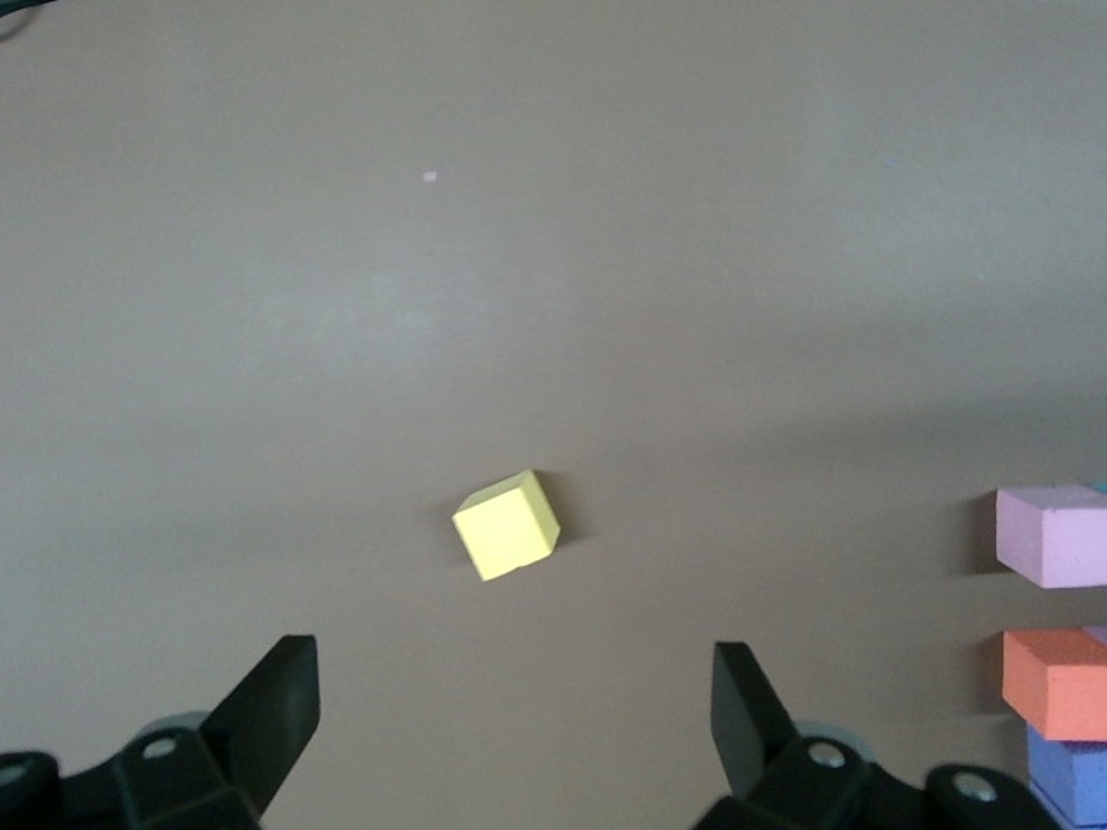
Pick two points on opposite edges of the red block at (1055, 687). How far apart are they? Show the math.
True size ~ 8.3 cm
Endpoints: (1055, 630), (1055, 739)
Size in pixels = 739 - 630 = 109 px
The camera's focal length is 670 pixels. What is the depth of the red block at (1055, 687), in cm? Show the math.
Distance from the camera = focal length * true size / size in pixels = 670 * 8.3 / 109 = 51.0 cm
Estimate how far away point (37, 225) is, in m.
0.583
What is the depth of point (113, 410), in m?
0.604
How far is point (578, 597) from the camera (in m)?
0.588
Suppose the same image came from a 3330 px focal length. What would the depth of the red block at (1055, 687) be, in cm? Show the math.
Distance from the camera = focal length * true size / size in pixels = 3330 * 8.3 / 109 = 253.6 cm
